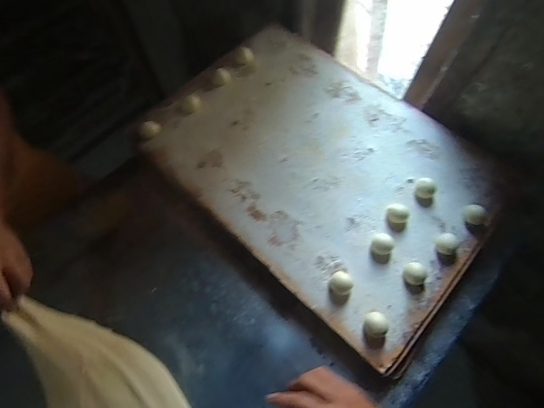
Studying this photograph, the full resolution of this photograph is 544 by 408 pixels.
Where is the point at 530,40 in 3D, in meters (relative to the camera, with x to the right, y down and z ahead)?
(0.406, -0.257, 0.484)

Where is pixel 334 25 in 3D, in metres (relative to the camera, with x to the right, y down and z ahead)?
(0.154, -0.441, 0.761)

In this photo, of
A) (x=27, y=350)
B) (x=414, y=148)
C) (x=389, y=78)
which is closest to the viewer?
(x=27, y=350)

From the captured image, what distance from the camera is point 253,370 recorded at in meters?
0.455

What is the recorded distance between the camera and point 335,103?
61.5 cm

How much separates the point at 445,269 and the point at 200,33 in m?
0.969

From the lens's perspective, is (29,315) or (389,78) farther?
(389,78)

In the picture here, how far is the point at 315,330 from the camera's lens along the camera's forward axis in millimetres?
475

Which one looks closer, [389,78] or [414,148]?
[414,148]

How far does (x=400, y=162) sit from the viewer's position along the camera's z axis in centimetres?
56.8

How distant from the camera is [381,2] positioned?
1.148 meters

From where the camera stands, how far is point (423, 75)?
0.660 m

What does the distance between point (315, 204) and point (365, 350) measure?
0.233 meters

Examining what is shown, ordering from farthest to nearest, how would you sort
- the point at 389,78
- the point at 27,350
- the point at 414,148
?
the point at 389,78
the point at 414,148
the point at 27,350

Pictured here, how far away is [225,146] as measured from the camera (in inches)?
22.72

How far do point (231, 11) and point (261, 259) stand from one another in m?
0.732

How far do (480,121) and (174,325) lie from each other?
25.77 inches

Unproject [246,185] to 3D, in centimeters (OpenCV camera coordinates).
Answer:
(-4.5, -3.2, 54.2)

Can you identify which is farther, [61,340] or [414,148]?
[414,148]

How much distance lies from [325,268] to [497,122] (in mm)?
420

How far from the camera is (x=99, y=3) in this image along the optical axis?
1.303 meters

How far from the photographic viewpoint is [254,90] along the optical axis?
62.0 cm

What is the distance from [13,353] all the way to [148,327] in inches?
7.37
